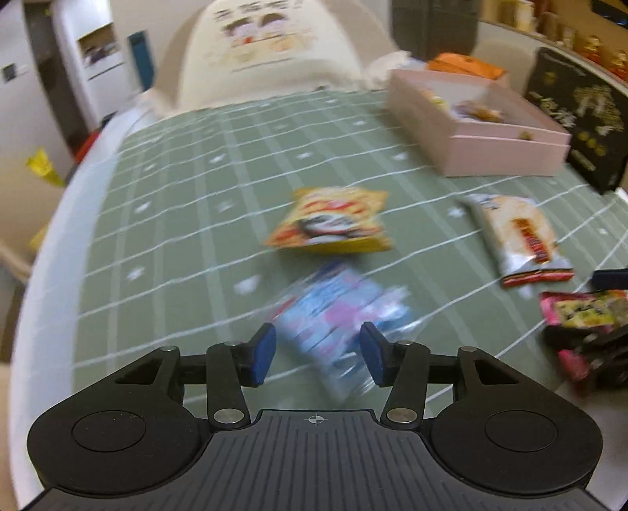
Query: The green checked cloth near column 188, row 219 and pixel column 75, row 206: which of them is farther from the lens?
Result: Probably pixel column 75, row 206.
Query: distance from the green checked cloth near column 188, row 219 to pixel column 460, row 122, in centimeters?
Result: I get 27.7 cm.
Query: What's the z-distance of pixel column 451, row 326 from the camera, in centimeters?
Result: 17.6 cm.
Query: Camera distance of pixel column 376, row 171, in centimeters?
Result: 28.9 cm.
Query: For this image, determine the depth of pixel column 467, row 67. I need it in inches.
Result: Around 15.4 in.
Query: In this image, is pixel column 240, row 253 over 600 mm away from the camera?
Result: No.
